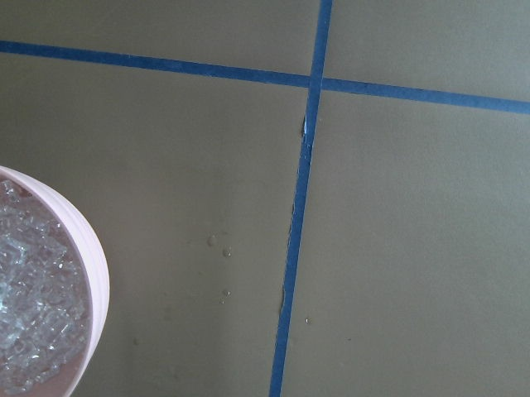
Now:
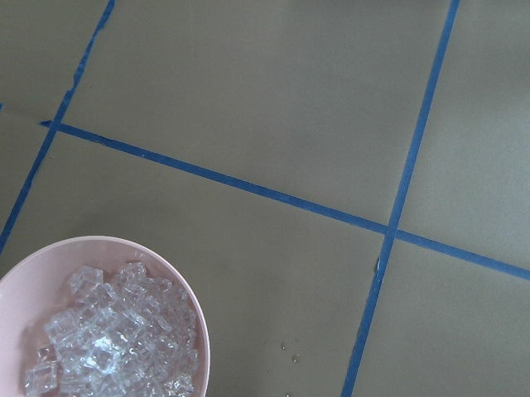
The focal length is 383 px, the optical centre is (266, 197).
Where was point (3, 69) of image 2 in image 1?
out of view
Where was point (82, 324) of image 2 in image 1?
out of view
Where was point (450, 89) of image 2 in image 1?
out of view
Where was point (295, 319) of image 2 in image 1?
[217, 210]
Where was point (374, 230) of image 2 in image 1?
[294, 84]
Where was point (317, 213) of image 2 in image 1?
[220, 78]
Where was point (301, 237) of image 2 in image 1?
[207, 112]
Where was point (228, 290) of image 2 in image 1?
[132, 193]
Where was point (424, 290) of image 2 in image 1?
[364, 146]
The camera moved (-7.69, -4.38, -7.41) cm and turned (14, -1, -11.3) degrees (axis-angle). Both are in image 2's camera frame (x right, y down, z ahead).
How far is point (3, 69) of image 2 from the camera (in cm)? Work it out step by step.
In image 1: out of view, so can't triangulate
Estimated depth ≈ 46.5 cm
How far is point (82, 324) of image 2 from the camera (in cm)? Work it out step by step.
In image 1: out of view, so can't triangulate
Estimated depth ≈ 36.0 cm
